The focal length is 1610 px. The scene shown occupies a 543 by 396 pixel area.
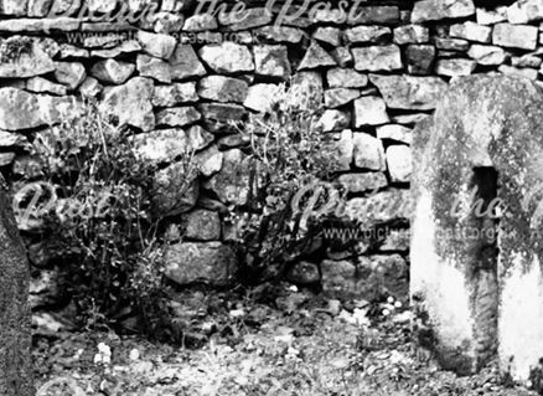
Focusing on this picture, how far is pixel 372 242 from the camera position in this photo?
27.1ft

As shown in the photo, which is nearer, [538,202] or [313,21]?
[538,202]

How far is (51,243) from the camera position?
24.0 ft

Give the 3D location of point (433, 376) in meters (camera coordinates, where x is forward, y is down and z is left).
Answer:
(7.01, 0.78, -0.70)

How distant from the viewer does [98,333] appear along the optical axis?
7.28 metres

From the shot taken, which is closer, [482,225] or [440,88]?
[482,225]

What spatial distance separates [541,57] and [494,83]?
1606 millimetres

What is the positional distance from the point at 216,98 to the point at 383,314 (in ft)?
4.39

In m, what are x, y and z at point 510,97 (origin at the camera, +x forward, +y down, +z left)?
(6.78, -0.42, -1.00)

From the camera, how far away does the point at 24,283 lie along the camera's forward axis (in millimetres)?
5529

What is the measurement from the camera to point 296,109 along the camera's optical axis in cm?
797

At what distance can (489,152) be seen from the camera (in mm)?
6832

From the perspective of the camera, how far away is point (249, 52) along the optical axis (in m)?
7.92

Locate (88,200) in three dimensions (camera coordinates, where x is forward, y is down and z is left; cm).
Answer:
(722, 1, 83)

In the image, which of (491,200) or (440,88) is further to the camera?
(440,88)

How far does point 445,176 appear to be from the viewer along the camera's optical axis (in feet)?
23.0

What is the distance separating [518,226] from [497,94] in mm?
570

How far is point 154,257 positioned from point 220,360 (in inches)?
23.0

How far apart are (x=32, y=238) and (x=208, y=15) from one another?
4.62 ft

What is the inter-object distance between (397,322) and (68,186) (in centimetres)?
172

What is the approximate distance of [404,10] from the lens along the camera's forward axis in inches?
327
